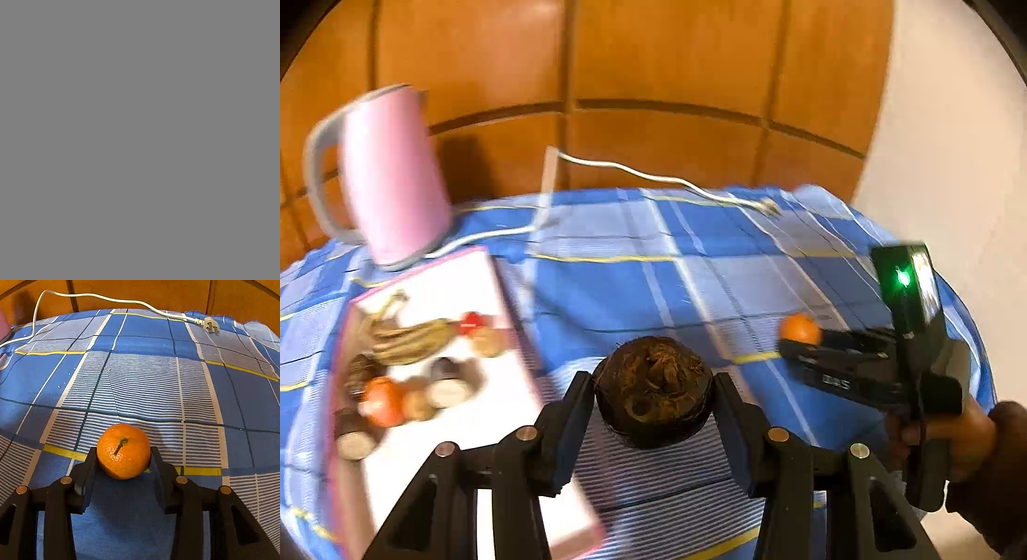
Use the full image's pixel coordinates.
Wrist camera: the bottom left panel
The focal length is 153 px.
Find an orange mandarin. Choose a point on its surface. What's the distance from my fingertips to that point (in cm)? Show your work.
Where the fingertips would meet: at (124, 452), depth ≈ 12.9 cm
Orange mandarin: at (123, 452), depth ≈ 9.6 cm
Forward = object depth − fingertip depth = 9.6 − 12.9 = -3.3 cm
Right of the fingertips ≈ -0.1 cm
Down from the fingertips ≈ -1.0 cm
Distance = √(forward² + right² + down²) = √((-3.3)² + (-0.1)² + (-1.0)²) = 3.4 cm
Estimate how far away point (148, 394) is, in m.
0.159
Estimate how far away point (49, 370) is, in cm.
20.0
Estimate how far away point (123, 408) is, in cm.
15.0
